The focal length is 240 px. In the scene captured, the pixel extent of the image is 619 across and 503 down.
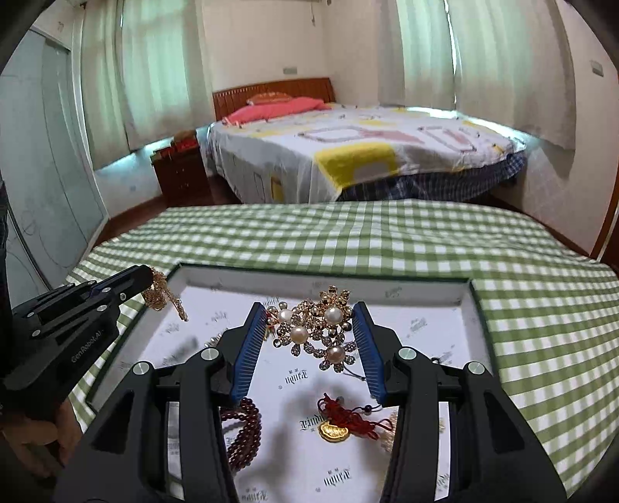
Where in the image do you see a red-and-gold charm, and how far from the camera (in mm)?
[341,421], 135 mm

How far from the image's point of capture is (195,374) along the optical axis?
6.2 centimetres

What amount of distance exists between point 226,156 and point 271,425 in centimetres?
143.4

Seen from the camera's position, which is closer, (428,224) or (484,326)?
(484,326)

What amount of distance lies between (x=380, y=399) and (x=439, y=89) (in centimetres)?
187.3

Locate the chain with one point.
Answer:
(156, 290)

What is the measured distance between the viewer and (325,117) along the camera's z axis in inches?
49.20

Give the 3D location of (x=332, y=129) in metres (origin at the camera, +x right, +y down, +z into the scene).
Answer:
(0.077, -0.410, 0.743)

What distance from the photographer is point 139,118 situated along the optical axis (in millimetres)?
1537

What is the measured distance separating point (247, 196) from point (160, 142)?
1592 millimetres

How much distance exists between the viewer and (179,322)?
0.763ft

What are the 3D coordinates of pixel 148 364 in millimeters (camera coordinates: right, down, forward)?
(-56, 40, 62)

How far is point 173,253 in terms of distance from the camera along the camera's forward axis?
13.89 inches

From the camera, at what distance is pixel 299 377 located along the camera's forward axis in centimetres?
17.5

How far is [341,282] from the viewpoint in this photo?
226mm

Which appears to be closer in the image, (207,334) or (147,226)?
(207,334)

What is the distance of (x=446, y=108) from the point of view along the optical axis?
127.2cm

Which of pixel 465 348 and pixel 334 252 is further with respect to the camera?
pixel 334 252

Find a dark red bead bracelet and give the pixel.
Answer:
[245, 432]

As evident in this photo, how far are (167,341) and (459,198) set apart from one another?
0.967 metres

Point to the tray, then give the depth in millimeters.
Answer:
(319, 280), 231 millimeters
